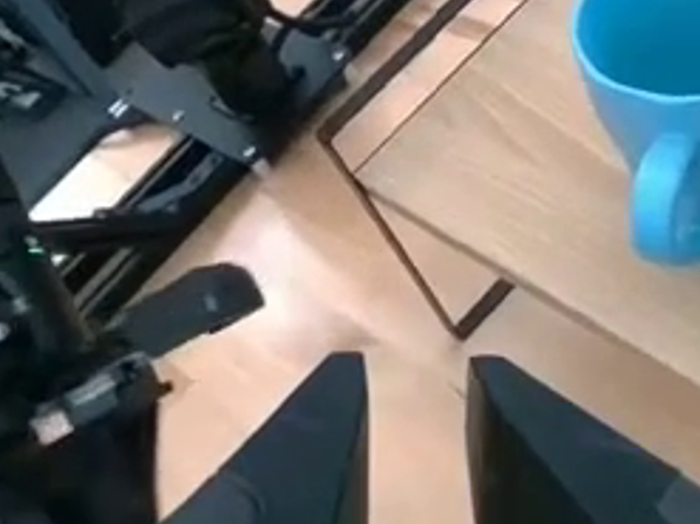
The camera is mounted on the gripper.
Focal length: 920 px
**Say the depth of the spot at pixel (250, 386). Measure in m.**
0.596 metres

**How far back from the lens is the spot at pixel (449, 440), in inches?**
20.2 inches

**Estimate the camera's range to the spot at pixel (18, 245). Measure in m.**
0.332 metres

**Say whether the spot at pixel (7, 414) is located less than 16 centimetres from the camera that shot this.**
No

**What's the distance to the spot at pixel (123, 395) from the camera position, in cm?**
32.7 centimetres

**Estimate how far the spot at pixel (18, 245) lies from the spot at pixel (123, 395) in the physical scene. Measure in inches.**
2.6 inches

